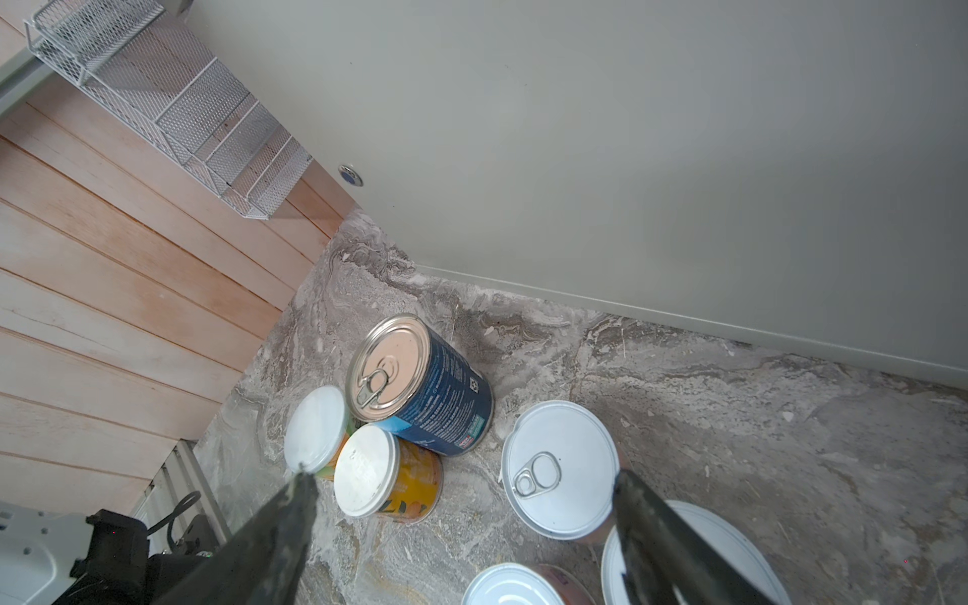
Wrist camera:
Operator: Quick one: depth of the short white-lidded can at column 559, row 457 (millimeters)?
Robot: 214
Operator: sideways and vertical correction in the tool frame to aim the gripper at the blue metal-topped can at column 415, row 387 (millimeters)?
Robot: left 30; down 78
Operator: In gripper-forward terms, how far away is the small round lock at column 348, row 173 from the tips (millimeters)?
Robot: 291
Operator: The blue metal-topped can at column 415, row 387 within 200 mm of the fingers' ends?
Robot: Yes
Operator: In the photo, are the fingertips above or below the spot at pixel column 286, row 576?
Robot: Above
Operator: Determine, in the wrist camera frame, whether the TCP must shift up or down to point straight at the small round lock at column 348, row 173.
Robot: up
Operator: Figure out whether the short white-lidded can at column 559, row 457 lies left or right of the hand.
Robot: right
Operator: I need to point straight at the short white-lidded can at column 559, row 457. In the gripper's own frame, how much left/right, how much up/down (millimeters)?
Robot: right 65; down 95
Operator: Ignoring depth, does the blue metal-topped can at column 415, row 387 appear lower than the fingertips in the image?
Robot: No
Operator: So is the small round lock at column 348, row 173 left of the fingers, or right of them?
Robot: left
